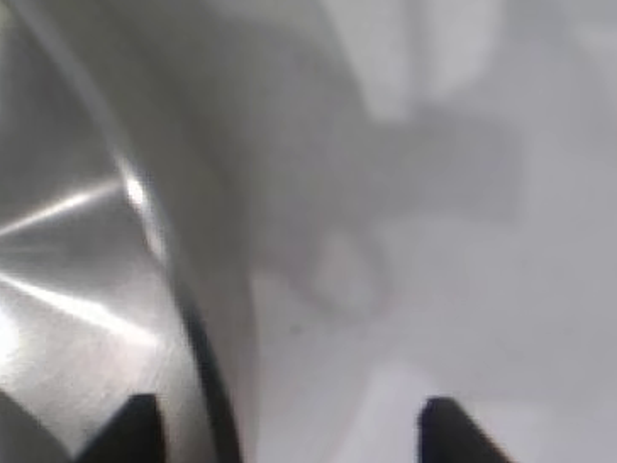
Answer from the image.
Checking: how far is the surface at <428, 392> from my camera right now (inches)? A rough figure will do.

9 in

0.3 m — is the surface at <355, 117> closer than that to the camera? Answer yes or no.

yes

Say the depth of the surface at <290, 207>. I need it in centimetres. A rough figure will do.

23 cm

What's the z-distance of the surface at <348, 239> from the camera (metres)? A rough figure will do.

0.23 m

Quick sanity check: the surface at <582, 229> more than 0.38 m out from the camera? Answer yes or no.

no

